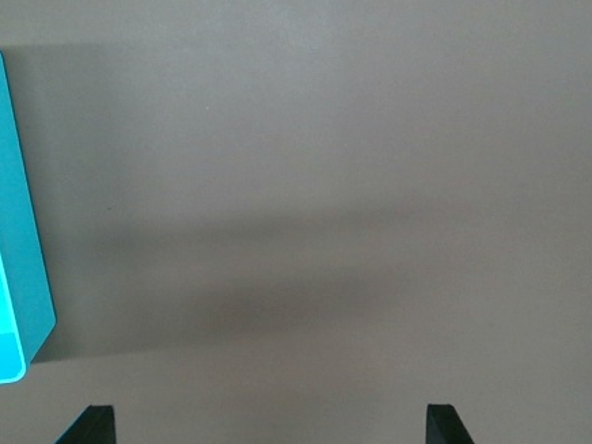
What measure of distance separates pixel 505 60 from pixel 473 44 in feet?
0.132

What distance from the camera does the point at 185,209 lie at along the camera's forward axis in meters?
0.567

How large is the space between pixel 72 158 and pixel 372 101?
319 mm

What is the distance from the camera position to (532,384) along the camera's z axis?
25.34 inches

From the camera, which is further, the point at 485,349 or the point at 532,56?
the point at 485,349

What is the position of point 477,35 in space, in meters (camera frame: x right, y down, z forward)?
(0.190, -0.195, 0.544)

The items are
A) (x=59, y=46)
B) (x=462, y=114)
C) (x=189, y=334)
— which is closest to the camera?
(x=59, y=46)

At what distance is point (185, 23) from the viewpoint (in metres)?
0.524

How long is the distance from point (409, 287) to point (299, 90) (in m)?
0.253

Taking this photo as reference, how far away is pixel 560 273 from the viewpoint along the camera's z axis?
0.612 metres

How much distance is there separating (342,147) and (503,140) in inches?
7.00

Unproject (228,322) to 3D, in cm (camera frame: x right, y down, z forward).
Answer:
(-7.6, 11.4, 60.0)

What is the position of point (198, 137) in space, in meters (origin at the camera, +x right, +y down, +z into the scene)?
(-0.101, -0.088, 0.551)

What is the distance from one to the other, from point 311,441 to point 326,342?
0.131 m

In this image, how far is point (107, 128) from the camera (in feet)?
1.781

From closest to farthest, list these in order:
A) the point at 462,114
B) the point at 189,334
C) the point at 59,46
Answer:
1. the point at 59,46
2. the point at 462,114
3. the point at 189,334

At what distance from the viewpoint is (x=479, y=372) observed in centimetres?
63.5

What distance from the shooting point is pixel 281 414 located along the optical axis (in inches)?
24.80

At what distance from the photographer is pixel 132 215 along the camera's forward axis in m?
0.565

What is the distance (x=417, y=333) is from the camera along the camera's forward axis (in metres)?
0.618

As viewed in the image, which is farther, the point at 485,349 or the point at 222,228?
the point at 485,349

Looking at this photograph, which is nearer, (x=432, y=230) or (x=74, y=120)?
(x=74, y=120)

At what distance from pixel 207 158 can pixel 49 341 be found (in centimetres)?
27.3
